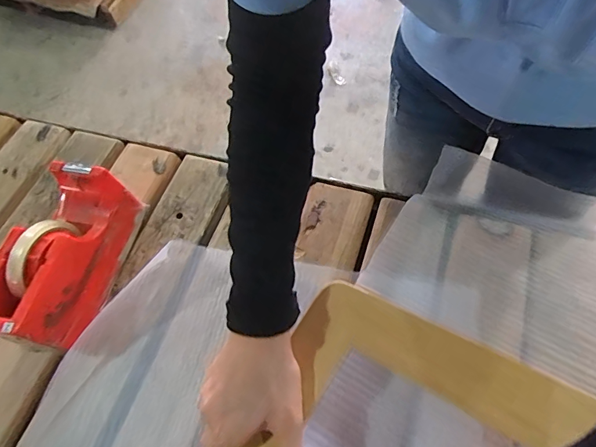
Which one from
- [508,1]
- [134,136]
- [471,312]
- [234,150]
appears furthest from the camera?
[134,136]

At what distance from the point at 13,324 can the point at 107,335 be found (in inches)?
4.06

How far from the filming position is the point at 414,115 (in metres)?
0.57

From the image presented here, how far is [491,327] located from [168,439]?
37.2 cm

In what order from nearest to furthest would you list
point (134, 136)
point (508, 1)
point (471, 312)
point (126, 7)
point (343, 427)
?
point (508, 1) < point (343, 427) < point (471, 312) < point (134, 136) < point (126, 7)

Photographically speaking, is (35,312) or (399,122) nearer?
(35,312)

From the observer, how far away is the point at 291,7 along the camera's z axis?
0.26 meters

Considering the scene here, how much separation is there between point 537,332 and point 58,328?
0.52m

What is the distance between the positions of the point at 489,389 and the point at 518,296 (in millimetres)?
163

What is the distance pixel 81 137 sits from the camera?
0.66m

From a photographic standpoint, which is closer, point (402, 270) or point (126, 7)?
point (402, 270)

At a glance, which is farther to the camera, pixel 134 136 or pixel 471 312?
pixel 134 136

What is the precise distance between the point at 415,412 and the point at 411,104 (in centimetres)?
39.9

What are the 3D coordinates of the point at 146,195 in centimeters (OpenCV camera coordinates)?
(-21.5, -4.0, 59.2)

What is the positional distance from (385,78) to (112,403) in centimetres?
147.2

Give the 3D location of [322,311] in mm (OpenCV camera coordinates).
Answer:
(24, 83, 377)

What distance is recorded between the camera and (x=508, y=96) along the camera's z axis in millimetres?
421

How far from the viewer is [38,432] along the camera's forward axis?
1.486 feet

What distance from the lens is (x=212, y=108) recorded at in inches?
67.18

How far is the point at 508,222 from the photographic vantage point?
49.0cm

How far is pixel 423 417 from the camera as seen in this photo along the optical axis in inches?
15.85

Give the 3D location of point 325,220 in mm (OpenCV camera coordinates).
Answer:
(38, -3, 527)

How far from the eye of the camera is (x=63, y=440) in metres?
0.45
